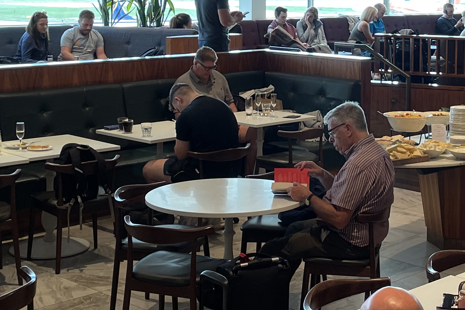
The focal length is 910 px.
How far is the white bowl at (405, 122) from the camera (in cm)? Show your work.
Edges: (383, 114), (426, 114)
Real size ~ 30.0 cm
Size in the image = 426 - 383 = 43 px
Distance from the camera = focal length * real size / size in the image = 910 * 30.0 / 43 = 634.9 cm
